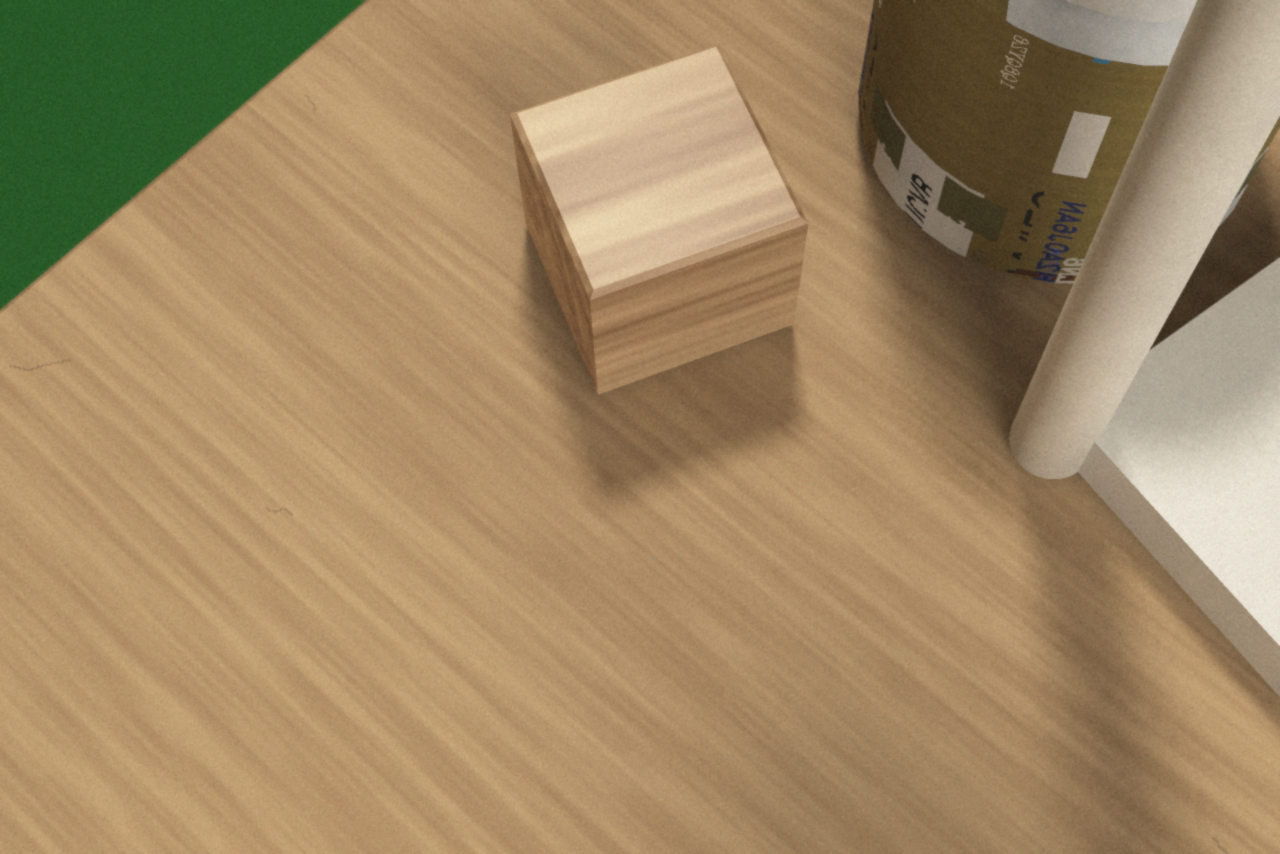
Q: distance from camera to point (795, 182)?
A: 14.6 in
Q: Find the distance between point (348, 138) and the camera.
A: 14.9 in
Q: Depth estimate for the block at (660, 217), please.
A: 12.6 in
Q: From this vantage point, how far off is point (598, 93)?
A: 13.0 in
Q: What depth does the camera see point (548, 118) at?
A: 13.0 in
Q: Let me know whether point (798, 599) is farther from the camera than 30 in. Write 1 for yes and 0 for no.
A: 0
